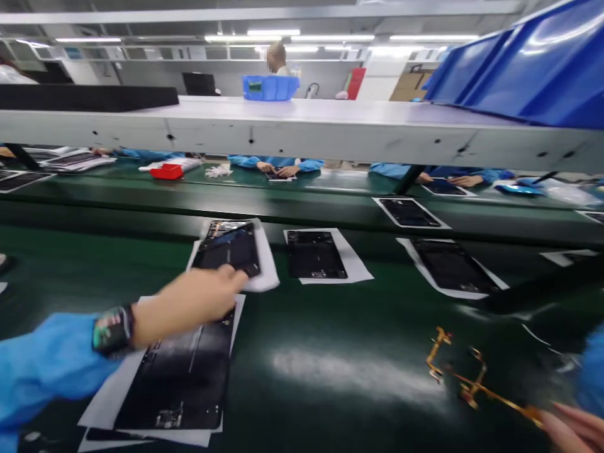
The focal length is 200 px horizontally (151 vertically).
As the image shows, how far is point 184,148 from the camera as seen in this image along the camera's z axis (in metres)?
0.226

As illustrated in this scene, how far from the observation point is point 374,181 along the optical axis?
4.055 feet

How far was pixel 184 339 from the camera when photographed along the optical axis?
1.103 feet

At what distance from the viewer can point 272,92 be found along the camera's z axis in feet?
1.696

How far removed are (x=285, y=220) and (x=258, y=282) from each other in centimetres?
47.0

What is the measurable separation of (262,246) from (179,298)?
19.6 cm

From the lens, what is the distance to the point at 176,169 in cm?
90.1

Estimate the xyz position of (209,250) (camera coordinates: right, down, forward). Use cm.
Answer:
(-21.5, 7.6, 41.7)

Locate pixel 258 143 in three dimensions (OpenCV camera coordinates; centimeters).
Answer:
(-5.2, -13.0, 22.9)

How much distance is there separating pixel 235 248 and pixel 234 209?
415mm

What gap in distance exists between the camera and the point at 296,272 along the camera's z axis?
531mm

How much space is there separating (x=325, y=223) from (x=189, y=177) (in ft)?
2.586

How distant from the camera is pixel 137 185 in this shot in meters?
0.794

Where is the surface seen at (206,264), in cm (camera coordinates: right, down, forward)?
(-19.0, 10.2, 35.9)

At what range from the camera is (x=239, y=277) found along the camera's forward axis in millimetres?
257

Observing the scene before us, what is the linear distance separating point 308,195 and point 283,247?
15.75 inches

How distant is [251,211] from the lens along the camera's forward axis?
2.442 ft

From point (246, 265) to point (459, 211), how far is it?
99.0 centimetres
